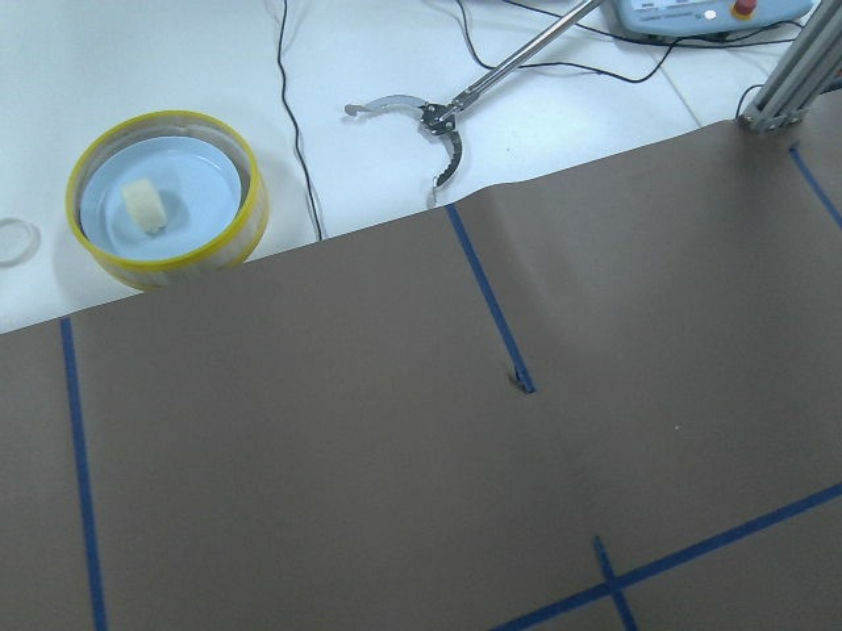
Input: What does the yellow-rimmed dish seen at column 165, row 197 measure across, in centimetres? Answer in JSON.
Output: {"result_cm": 18.5}
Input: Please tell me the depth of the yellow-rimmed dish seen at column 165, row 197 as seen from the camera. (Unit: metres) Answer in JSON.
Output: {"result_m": 0.625}
